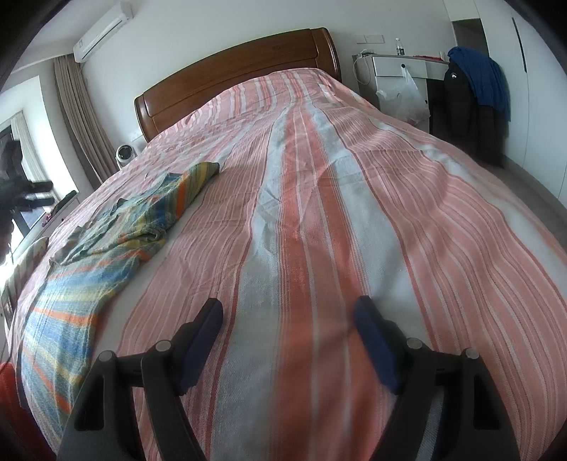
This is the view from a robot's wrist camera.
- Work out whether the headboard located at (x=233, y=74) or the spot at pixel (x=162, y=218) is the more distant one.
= headboard located at (x=233, y=74)
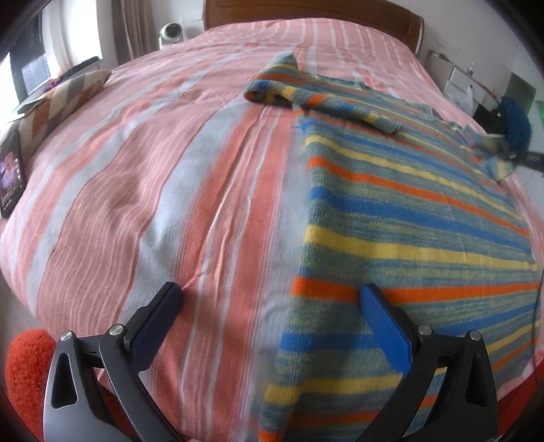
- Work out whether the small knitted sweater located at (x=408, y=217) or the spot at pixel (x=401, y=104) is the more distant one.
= spot at pixel (x=401, y=104)
